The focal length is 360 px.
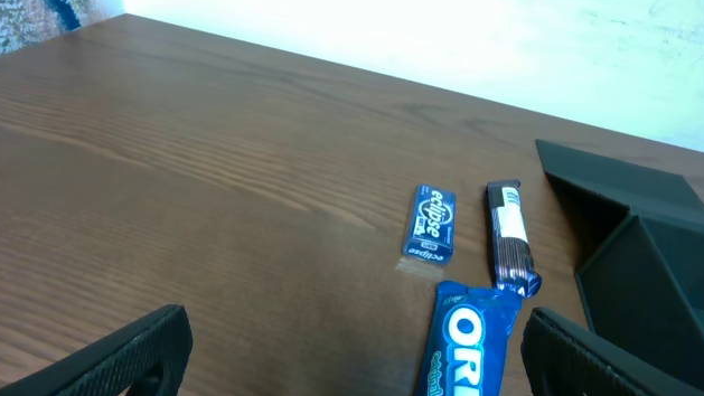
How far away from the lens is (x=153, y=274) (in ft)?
0.855

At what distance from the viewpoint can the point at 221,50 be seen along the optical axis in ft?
1.858

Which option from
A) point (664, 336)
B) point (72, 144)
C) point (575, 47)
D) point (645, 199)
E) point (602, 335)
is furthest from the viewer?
point (575, 47)

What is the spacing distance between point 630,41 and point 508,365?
53.7cm

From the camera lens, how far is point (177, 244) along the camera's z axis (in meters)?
0.283

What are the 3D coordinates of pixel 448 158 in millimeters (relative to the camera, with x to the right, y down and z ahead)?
(114, -47, 432)

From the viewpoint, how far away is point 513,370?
24.6cm

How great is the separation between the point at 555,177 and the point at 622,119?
0.284 meters

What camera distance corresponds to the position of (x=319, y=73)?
1.828 feet

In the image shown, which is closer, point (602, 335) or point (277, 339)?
point (277, 339)

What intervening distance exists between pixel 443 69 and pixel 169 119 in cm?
42.4

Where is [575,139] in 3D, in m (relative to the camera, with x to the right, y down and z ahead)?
(0.325, -0.085, 0.522)

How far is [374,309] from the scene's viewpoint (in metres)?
0.266

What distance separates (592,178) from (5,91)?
69.0 cm

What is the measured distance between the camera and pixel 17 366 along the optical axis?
0.675ft

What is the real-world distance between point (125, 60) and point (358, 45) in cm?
34.4

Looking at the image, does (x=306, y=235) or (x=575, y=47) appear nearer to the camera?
(x=306, y=235)

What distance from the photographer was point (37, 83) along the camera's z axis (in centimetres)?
42.1

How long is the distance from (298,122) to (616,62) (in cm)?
49.2

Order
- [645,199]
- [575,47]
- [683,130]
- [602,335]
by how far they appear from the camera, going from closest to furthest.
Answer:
1. [602,335]
2. [645,199]
3. [575,47]
4. [683,130]

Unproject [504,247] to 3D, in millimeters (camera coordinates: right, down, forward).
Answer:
(126, 41, 300)

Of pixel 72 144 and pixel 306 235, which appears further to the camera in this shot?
pixel 72 144

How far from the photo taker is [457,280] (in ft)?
0.976
